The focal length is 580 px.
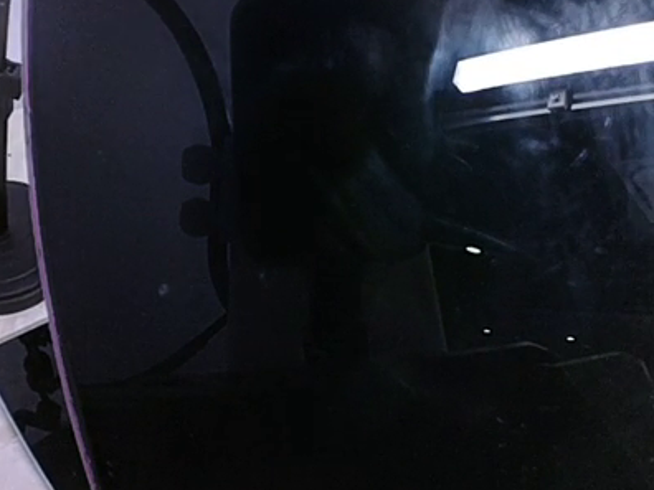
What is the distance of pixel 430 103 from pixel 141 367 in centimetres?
3.6

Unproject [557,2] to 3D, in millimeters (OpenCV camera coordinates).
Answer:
(20, -21, 45)

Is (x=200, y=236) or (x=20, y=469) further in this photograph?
(x=20, y=469)

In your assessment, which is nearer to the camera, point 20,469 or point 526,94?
point 526,94

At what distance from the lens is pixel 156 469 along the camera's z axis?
0.057 metres

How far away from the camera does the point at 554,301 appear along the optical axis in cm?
5.2

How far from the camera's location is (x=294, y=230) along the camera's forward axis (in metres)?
0.050

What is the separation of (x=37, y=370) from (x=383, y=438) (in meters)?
0.322

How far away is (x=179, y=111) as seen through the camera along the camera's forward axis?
4.8cm

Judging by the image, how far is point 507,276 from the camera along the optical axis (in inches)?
2.02

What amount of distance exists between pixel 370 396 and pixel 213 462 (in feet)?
0.058

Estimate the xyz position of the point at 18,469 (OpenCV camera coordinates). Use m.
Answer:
(-0.174, 0.126, 0.281)

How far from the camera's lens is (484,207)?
0.164ft

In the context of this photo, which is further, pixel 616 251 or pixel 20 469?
pixel 20 469

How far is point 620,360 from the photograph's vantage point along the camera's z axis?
5.3 centimetres

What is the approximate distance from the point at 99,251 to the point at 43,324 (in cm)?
33.0

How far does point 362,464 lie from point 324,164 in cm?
3.0

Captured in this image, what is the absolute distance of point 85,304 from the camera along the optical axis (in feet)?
0.172

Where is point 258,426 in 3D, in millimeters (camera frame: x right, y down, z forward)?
(-7, 18, 55)

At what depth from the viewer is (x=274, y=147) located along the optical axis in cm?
4.9
